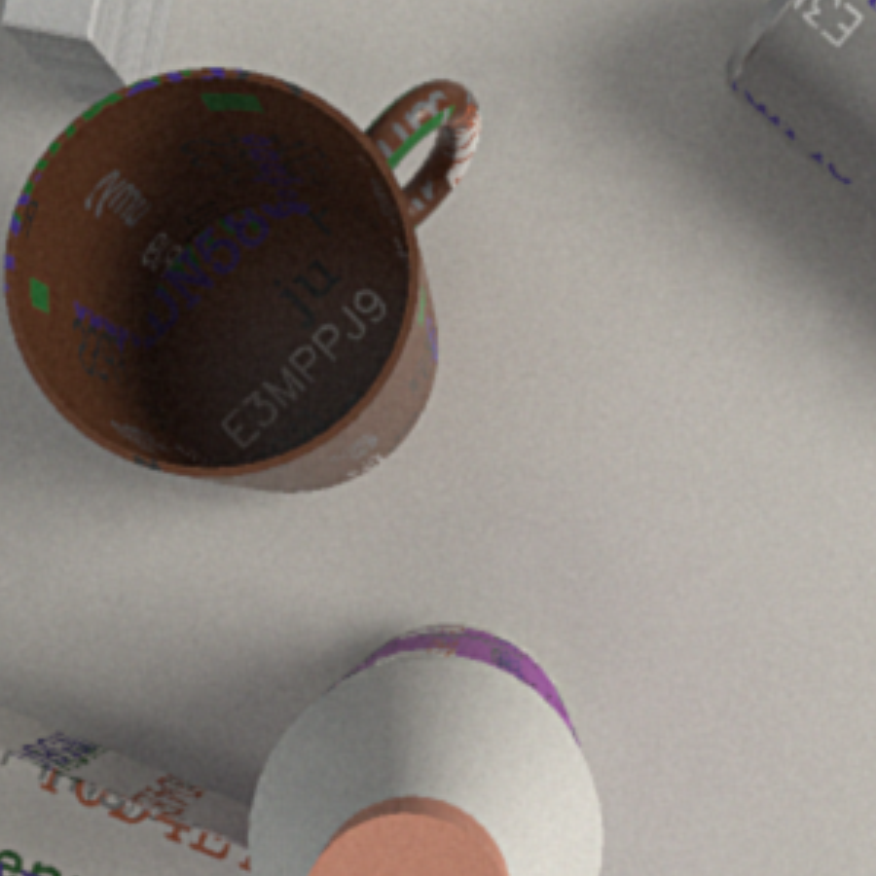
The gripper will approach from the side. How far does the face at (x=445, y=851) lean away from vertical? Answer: approximately 90°
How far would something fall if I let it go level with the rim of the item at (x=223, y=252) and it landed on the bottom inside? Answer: approximately 93 millimetres
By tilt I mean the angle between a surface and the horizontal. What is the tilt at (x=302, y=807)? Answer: approximately 61°
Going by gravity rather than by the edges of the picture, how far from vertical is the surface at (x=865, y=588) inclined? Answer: approximately 90°
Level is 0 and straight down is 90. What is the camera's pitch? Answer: approximately 85°
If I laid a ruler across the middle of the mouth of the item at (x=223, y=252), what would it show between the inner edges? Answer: approximately 77 millimetres
